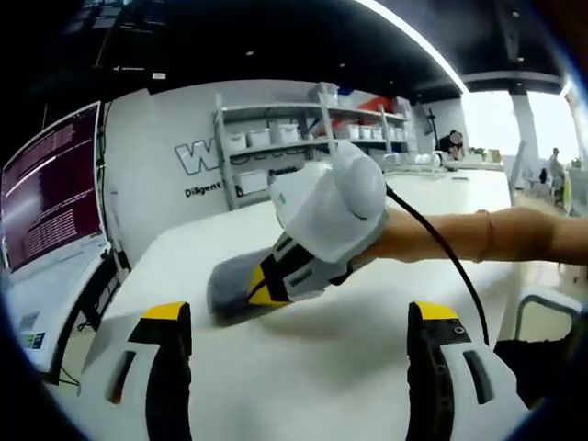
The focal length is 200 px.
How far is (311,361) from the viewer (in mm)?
145

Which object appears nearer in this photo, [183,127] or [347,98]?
[183,127]

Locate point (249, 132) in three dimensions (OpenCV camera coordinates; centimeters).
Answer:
(-61.6, -110.2, 225.8)

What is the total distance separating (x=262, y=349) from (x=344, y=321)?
0.306ft

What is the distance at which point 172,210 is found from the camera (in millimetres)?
2270

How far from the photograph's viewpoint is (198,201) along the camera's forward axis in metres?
2.469

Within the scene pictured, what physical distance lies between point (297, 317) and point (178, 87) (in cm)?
328.8

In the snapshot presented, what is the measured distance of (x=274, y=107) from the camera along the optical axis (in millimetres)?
2313

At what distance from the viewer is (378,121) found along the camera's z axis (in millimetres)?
3867

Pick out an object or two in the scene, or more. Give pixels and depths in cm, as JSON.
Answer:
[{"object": "towel", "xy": [229, 285], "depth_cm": 26.0}]

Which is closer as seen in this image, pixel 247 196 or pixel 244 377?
pixel 244 377

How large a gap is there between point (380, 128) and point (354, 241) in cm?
399.1

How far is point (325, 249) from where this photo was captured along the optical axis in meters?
0.129

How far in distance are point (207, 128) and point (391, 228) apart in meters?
2.934

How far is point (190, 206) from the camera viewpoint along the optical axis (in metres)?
2.415

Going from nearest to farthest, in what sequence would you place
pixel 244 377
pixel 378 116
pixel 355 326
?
pixel 244 377 < pixel 355 326 < pixel 378 116

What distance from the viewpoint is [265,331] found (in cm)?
19.4

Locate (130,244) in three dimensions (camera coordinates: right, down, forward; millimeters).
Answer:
(-2247, 340, 1891)
